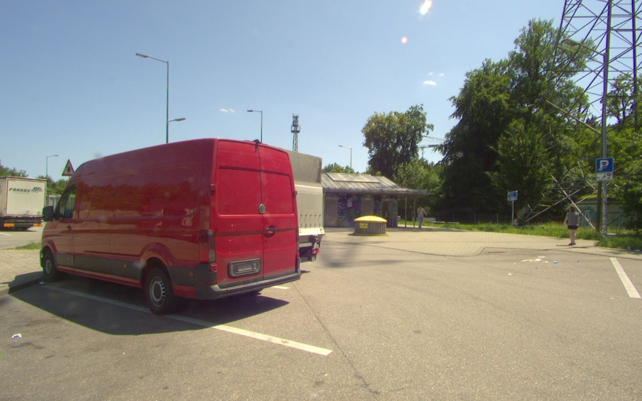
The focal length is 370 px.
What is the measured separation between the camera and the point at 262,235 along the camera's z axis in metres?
5.52

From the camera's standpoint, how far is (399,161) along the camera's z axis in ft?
210

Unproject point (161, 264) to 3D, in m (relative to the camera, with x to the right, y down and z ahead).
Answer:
(-2.56, 0.99, 5.89)

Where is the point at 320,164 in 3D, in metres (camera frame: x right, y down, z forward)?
(-0.02, -0.91, 9.55)

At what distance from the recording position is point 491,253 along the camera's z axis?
44.5 feet

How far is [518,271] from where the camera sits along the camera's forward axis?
9287 millimetres

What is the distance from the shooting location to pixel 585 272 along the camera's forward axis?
9.15 meters

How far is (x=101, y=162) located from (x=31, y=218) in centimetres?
2844

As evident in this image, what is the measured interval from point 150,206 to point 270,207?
1.85 meters

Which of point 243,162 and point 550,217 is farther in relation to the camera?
point 550,217

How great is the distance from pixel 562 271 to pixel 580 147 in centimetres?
5695

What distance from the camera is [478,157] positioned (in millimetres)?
50038

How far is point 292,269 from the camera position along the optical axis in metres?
6.04

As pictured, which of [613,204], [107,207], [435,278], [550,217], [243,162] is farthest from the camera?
[550,217]

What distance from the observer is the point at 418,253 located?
535 inches

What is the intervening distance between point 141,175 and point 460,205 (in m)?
53.6

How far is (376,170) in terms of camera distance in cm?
6396

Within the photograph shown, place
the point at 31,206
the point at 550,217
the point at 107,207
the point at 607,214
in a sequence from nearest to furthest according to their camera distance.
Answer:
the point at 107,207 < the point at 31,206 < the point at 607,214 < the point at 550,217

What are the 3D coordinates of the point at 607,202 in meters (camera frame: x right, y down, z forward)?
(27.41, 0.23, 34.87)

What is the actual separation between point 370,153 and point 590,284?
6188 centimetres

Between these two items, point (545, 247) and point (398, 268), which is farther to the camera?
point (545, 247)

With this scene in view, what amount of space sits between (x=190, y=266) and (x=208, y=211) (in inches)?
31.0

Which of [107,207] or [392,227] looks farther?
[392,227]
